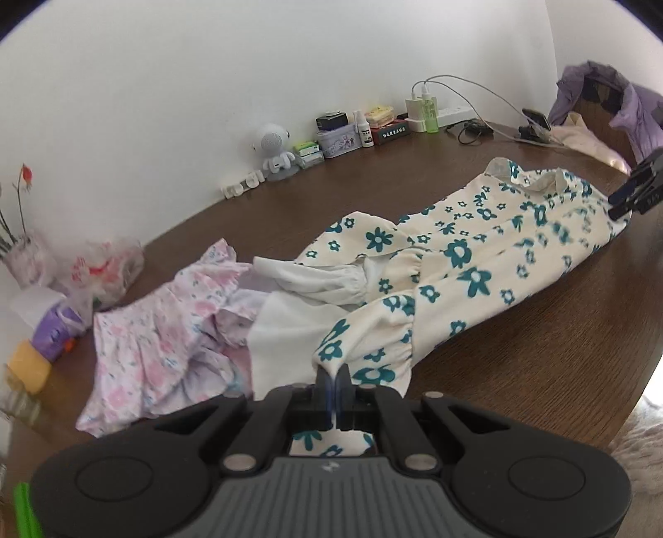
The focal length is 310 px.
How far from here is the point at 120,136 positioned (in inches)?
19.98

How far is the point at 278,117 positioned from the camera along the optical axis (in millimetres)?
644

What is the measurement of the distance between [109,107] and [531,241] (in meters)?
0.816

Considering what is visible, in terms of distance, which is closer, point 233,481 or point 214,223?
point 233,481

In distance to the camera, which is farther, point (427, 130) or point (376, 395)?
point (427, 130)

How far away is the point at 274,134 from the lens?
23.78 inches

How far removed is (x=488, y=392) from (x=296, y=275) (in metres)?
0.218

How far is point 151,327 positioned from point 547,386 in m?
0.387

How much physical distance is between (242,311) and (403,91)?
30.82 inches

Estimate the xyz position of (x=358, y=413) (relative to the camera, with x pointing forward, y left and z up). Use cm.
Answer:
(9.8, -0.9, -3.8)

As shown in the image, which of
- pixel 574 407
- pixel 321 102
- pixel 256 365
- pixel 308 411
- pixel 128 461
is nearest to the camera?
pixel 128 461

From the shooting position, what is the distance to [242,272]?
0.322 meters

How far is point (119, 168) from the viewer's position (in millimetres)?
548

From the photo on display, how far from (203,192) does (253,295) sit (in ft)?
1.665

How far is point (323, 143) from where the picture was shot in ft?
2.182

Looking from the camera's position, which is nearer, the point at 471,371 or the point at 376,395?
the point at 376,395

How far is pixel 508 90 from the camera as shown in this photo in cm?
79.4

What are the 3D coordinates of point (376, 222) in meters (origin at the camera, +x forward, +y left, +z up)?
(0.352, -0.053, 0.091)

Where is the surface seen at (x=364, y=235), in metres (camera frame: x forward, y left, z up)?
(0.359, -0.040, 0.077)

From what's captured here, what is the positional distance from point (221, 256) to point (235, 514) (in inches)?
17.09

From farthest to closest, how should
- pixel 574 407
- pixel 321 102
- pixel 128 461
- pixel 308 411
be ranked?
pixel 321 102 → pixel 574 407 → pixel 308 411 → pixel 128 461

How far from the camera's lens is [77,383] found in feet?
1.209

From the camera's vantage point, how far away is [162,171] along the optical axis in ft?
1.979
